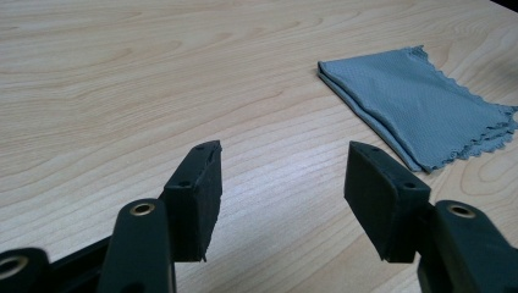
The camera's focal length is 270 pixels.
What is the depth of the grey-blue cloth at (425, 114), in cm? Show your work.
True size ≈ 13.1 cm
Edge pixels: (339, 60), (484, 151)
Size in the image = √((484 - 339)² + (151 - 60)²) = 171 px
Depth = focal length × true size / size in the image = 270 × 13.1 / 171 = 20.7 cm
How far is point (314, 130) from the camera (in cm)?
18.9
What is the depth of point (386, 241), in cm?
7.3
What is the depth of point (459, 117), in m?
0.216
